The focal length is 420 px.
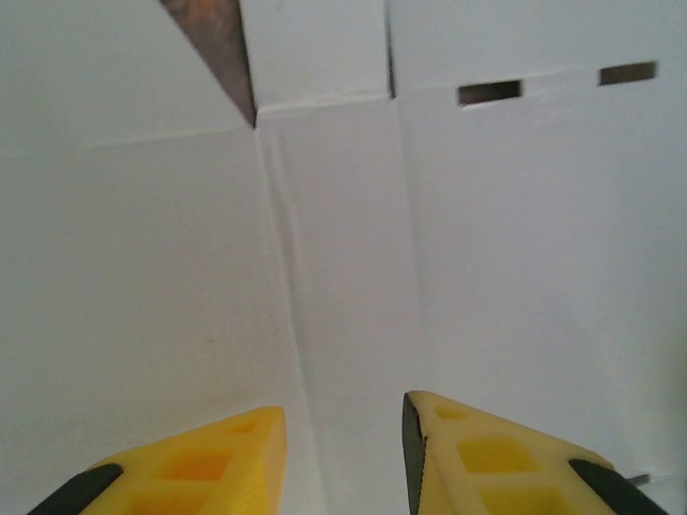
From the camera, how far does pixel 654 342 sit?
0.184 m

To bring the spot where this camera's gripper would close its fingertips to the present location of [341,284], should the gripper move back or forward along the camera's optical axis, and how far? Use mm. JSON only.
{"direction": "forward", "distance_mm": 22}

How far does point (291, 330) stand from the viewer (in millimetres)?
111

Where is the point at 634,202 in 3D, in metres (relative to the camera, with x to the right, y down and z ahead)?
(0.116, -0.022, 0.163)

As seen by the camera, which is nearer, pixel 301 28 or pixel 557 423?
pixel 301 28

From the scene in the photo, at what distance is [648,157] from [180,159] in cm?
17.1

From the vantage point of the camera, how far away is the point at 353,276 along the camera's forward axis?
117 mm

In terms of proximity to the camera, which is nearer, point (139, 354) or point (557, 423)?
point (139, 354)

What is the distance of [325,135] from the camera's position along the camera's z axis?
0.352ft

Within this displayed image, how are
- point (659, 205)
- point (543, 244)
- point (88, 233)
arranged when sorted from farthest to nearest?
point (659, 205) → point (543, 244) → point (88, 233)

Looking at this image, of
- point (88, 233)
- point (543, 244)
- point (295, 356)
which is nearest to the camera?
point (88, 233)

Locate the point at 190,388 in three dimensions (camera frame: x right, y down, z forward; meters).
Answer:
(-0.036, 0.032, 0.103)

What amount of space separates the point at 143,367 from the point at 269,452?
4.0cm

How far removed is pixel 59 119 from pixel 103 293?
0.037 metres

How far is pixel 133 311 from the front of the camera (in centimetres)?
9.5

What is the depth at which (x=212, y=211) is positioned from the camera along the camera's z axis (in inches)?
3.89

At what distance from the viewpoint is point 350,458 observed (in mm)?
126

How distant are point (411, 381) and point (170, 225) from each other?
0.084 metres

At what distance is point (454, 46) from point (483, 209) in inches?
1.91

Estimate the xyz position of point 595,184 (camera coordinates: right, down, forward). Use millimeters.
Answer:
(93, -27, 152)

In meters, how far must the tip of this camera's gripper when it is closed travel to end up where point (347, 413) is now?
0.031

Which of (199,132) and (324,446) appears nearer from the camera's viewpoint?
(199,132)

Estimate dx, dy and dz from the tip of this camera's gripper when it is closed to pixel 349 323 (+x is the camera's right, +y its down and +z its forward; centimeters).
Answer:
(0.2, -1.7, 2.5)

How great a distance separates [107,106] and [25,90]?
14 millimetres

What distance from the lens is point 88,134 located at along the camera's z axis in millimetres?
86

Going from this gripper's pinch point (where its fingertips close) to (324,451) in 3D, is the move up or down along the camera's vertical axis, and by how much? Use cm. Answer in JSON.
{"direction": "down", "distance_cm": 2.1}

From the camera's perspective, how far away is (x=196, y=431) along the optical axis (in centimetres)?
7.6
